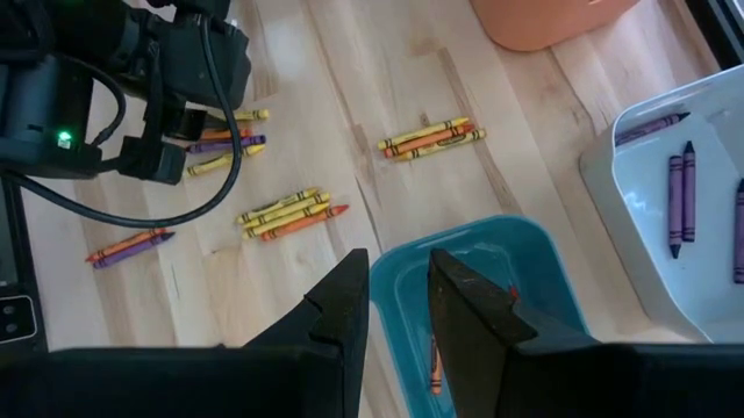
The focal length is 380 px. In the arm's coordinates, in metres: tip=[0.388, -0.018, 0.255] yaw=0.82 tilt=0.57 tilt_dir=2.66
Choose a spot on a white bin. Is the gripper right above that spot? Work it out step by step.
White bin: pixel (653, 215)
Going straight down, the gripper lands at: (427, 276)
Error right in the image ≈ 0.204 m
Error up in the image ≈ 0.054 m
Image right, in the arm's axes = (cos(yaw), sin(yaw)) = (cos(0.82), sin(0.82)) = (0.682, 0.731)
Image up, in the arm's axes = (-sin(yaw), cos(yaw)) = (-0.731, 0.682)
Move = error right × image right + error up × image up = 0.204 × (0.682, 0.731) + 0.054 × (-0.731, 0.682) = (0.100, 0.186) m
New position = tip + move = (0.388, -0.018) + (0.100, 0.186) = (0.488, 0.168) m
Distance to move = √(0.100² + 0.186²) = 0.211 m
Lined up (within 0.02 m)? 0.211 ≥ 0.02, so no
